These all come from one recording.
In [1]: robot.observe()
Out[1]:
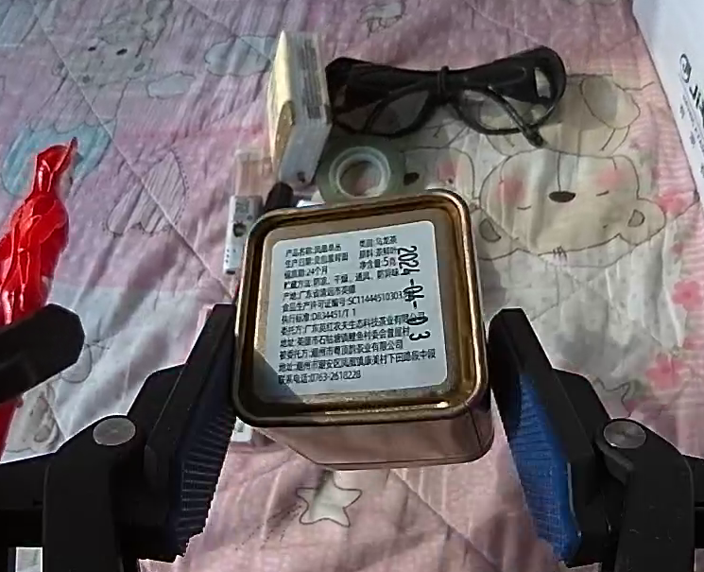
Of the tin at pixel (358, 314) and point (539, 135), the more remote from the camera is point (539, 135).
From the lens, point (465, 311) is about 4 inches away.
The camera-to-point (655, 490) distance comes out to 3 inches.
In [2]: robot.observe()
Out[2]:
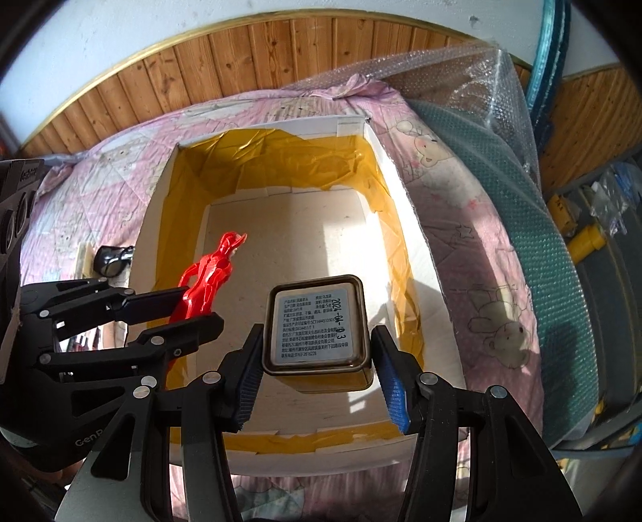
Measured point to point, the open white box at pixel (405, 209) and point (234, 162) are 8 inches apart.
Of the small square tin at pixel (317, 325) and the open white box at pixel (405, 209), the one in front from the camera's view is the small square tin.
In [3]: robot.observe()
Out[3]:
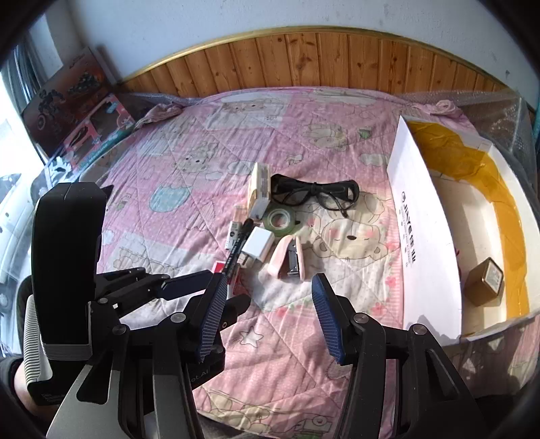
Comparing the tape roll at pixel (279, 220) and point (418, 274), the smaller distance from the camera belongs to point (418, 274).
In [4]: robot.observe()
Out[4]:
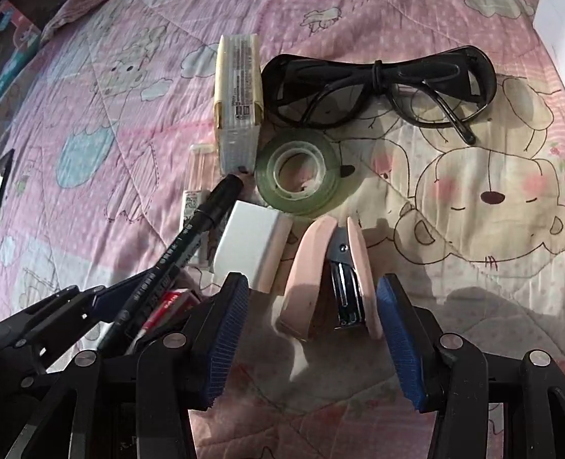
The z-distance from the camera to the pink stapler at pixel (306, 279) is 6 inches.
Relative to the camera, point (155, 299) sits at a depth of 6 inches.
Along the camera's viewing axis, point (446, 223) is 6 inches out.
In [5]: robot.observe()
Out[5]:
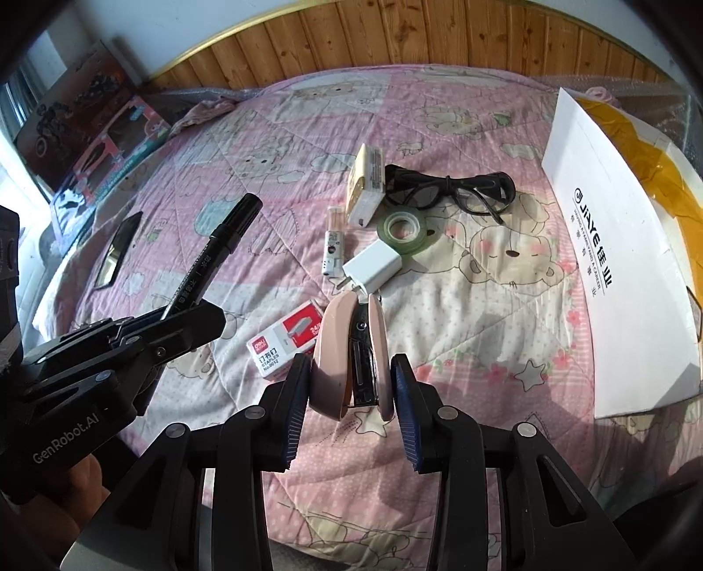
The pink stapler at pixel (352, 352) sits 5 inches from the camera.
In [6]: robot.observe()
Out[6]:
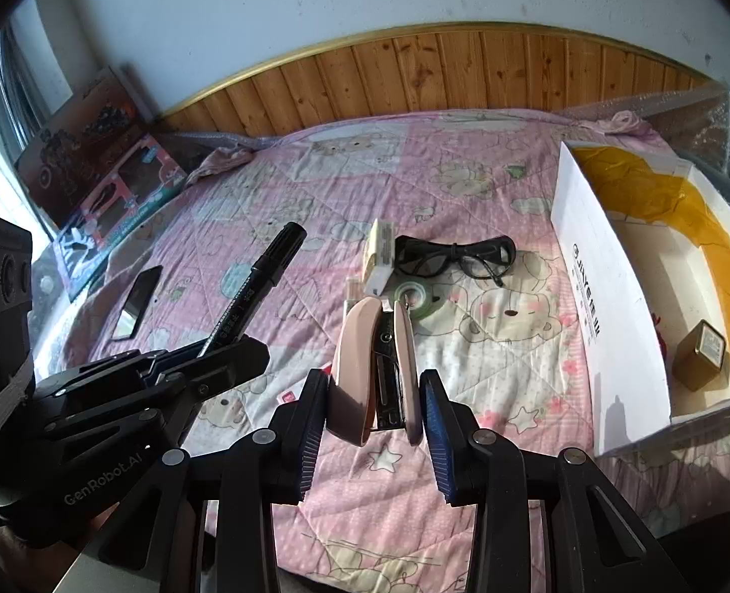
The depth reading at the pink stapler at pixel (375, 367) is 5 inches.
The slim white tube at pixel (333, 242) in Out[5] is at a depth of 10 inches.
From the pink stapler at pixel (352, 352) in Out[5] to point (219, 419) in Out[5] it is 7 inches.
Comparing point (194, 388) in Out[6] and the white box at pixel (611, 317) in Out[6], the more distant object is the white box at pixel (611, 317) in Out[6].
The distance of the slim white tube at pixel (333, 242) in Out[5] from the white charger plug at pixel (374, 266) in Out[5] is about 2 inches.
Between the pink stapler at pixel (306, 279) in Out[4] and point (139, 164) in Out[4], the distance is 7 inches.
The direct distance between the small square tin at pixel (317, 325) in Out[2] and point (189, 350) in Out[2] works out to 3 inches.
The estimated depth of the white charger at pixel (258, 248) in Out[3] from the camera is 11 inches.
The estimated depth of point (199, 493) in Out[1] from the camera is 3 inches.
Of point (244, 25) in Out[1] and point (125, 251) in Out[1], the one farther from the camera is point (244, 25) in Out[1].
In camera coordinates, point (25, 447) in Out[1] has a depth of 11 inches.
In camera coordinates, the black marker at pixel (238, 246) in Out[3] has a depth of 11 inches.
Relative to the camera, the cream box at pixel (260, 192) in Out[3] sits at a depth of 11 inches.
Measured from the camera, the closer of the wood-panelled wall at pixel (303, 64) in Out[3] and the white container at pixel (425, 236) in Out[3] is the white container.
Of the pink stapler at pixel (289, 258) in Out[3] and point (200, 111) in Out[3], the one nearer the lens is the pink stapler at pixel (289, 258) in Out[3].
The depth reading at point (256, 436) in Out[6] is 3 inches.
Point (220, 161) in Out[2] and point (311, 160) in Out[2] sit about 4 inches from each other.
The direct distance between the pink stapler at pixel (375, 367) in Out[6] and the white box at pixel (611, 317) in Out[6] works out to 8 inches.
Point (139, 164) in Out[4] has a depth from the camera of 9 inches.
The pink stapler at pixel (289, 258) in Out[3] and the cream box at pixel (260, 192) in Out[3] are 4 inches apart.
